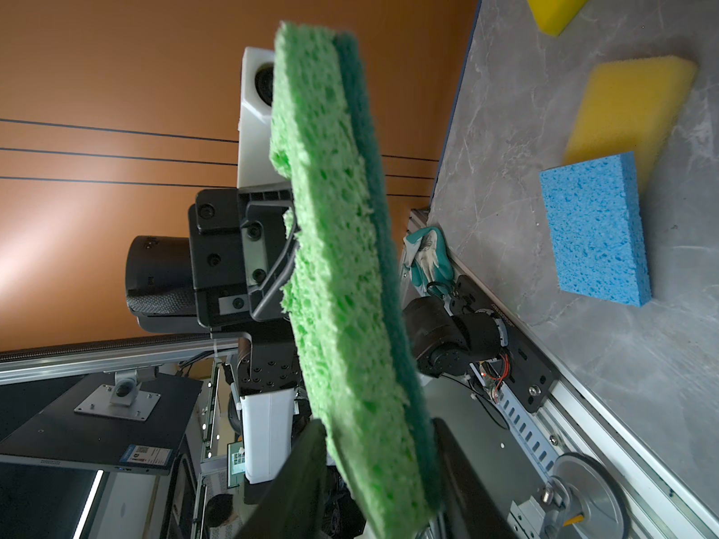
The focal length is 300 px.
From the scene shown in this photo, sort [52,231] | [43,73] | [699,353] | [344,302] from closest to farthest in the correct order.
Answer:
[344,302]
[699,353]
[43,73]
[52,231]

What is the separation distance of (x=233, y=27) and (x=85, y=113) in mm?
233

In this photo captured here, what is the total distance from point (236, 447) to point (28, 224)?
45.3 cm

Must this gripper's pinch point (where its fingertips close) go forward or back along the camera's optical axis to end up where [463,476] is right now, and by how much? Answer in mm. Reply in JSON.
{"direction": "back", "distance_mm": 28}

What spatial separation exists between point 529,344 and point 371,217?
37.6 cm

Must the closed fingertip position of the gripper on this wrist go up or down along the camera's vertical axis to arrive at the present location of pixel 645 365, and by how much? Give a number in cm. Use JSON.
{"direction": "down", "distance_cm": 3.1}

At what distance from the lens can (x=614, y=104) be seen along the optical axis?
0.244 metres

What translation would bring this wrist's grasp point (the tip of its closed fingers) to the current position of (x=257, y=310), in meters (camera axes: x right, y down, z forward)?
(-0.057, -0.028, 0.066)

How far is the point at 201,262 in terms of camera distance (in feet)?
0.526

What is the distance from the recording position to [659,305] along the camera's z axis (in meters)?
0.244

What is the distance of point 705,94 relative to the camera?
21.0cm

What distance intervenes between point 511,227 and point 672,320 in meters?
0.190

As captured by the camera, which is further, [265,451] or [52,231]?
[52,231]

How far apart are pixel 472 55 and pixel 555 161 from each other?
23.4 centimetres

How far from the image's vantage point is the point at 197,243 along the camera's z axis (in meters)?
0.161

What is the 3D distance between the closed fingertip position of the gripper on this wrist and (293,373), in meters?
0.211

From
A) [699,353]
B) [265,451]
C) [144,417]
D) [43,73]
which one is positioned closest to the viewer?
[699,353]

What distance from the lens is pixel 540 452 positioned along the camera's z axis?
0.362 m

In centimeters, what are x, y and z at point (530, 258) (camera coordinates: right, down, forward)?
(21.4, -1.4, 36.6)

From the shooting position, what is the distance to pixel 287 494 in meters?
0.067

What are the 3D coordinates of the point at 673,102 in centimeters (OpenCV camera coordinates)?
(24.3, -12.1, 21.7)

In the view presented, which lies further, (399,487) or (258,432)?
(258,432)

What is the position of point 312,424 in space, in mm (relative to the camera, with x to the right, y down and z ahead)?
(-14, 43, 91)

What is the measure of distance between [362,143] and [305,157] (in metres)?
0.014

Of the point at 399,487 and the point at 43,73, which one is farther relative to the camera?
the point at 43,73

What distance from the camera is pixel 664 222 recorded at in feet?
0.777

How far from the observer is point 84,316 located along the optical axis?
58.3cm
